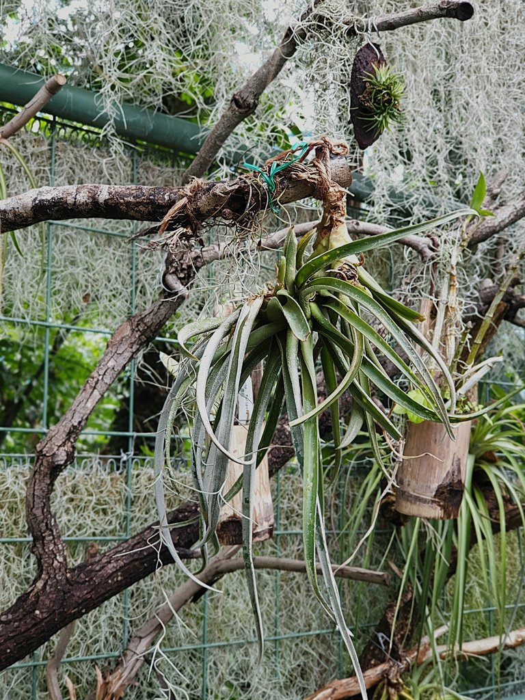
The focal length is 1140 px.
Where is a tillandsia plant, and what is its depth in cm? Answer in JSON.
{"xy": [288, 383], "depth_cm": 116.0}
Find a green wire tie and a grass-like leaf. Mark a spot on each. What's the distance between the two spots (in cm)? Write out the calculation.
Green wire tie: pixel (276, 170), depth ≈ 122.1 cm
Grass-like leaf: pixel (371, 245), depth ≈ 118.5 cm
Gap across the image ≈ 12.9 cm
Depth gap = 122.1 - 118.5 = 3.6 cm
Straight-line distance = sqrt(gap across the image^2 + depth gap^2) = sqrt(12.9^2 + 3.6^2) = 13.4 cm
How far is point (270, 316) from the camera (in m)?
1.214
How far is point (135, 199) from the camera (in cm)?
130.7
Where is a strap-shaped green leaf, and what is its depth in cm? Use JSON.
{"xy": [250, 479], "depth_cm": 114.4}
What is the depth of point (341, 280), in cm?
116.5
